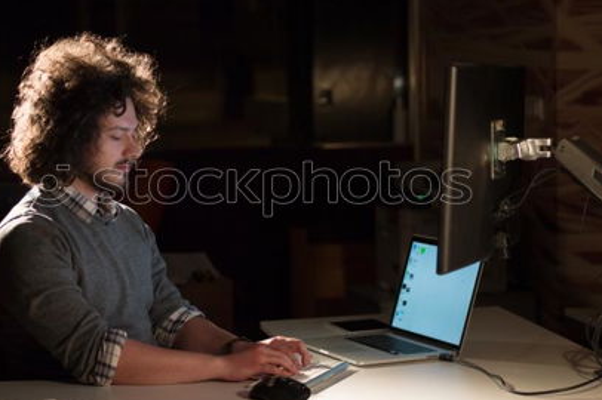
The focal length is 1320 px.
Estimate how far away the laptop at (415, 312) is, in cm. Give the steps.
Opposite edges: (309, 348), (482, 264)
Physical span ≈ 43.0 cm
Span in the image = √((482 - 309)² + (348 - 264)²) = 192 px
Depth = focal length × physical span / span in the image = 1320 × 43.0 / 192 = 295.6 cm
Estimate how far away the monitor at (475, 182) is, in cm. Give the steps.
Opposite edges: (489, 64), (475, 263)
Physical span ≈ 35.2 cm
Span in the image = √((489 - 475)² + (263 - 64)²) = 199 px
Depth = focal length × physical span / span in the image = 1320 × 35.2 / 199 = 233.5 cm
